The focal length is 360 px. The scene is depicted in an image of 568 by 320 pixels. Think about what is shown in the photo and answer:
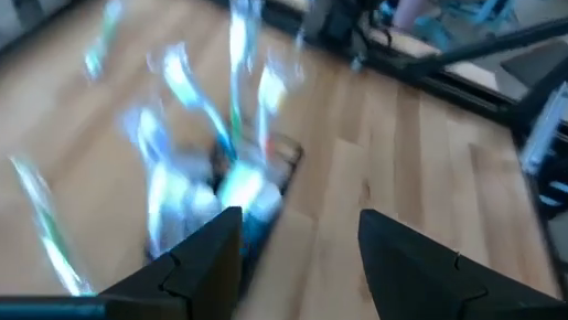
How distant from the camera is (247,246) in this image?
0.314 m

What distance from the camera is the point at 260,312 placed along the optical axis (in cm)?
32.2

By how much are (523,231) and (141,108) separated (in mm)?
536

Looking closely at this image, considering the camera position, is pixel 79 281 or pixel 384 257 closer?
pixel 384 257

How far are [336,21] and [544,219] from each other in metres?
0.439

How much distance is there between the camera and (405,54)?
2.177ft

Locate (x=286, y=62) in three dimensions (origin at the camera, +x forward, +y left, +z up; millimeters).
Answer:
(581, -3, 157)

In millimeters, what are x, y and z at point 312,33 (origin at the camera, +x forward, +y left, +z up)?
(627, -49, 219)

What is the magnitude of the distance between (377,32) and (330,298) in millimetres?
505

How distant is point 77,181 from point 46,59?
18.7 centimetres

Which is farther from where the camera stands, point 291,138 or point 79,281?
point 291,138

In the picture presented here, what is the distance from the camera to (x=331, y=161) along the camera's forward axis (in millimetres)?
471

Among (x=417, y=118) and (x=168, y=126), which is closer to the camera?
(x=168, y=126)

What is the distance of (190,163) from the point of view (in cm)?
16.3

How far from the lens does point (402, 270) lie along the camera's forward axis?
79mm

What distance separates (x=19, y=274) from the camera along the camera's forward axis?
0.277 metres

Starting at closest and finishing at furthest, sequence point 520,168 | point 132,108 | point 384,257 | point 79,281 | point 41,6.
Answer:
point 384,257
point 79,281
point 132,108
point 41,6
point 520,168

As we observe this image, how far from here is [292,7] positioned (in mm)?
667

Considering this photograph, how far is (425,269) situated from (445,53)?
2.083 feet

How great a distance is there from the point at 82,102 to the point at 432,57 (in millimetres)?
549

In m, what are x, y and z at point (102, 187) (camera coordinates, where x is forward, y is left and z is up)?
(0.346, 0.182, -0.027)

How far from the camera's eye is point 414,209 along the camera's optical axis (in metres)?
0.465

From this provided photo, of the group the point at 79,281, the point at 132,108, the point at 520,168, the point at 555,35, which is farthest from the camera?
the point at 520,168
